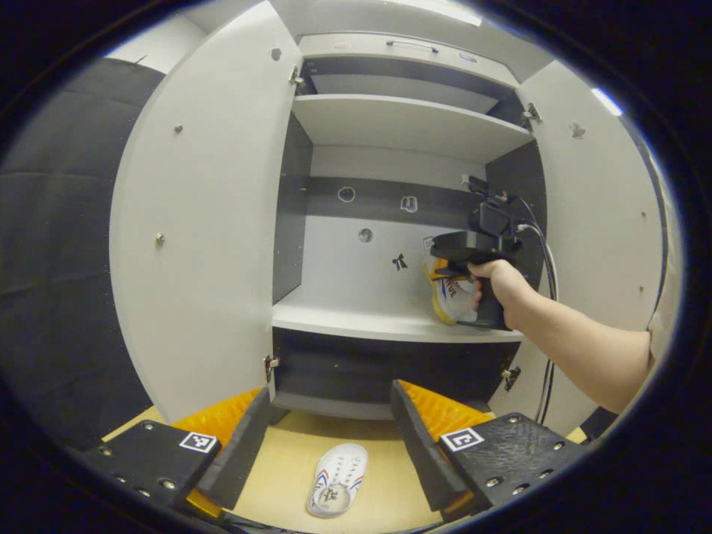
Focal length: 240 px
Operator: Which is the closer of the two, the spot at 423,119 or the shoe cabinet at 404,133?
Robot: spot at 423,119
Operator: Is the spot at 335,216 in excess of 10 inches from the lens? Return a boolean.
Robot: True
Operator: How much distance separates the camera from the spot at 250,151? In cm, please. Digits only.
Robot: 23.1
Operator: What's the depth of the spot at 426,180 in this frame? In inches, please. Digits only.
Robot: 21.8
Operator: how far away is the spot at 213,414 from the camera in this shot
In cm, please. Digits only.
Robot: 8.4
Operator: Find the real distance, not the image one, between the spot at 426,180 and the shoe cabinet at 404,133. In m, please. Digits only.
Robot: 0.148
